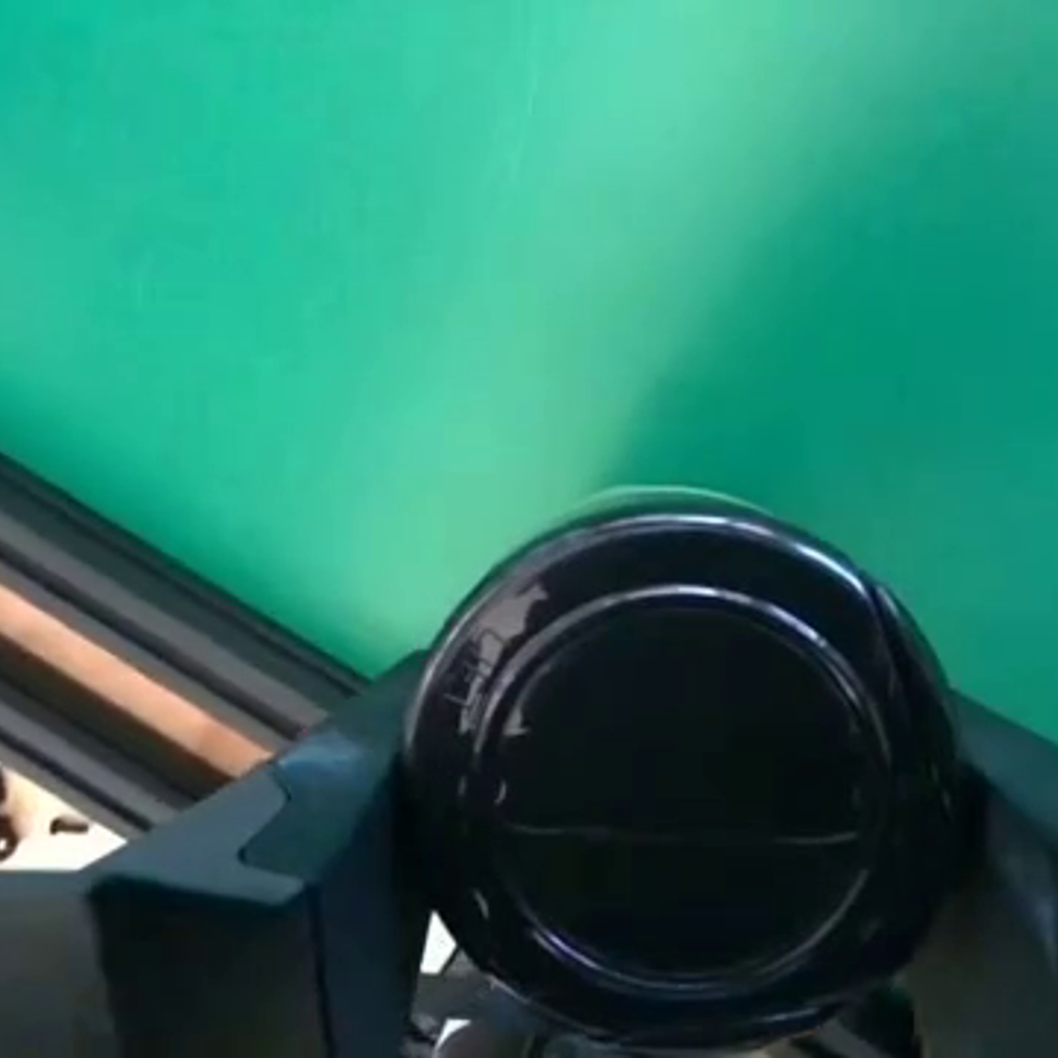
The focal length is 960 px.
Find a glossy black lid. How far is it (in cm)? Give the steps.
Pixel: (686, 747)
Endpoints: (415, 797), (952, 754)
Apparent size = √((952 - 415)² + (797 - 754)²) = 539 px
True size ≈ 4.3 cm
Distance from the camera = focal length · true size / apparent size = 960 · 4.3 / 539 = 7.7 cm
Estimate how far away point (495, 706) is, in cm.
7.6
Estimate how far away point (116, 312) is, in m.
0.213
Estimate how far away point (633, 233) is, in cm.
17.8
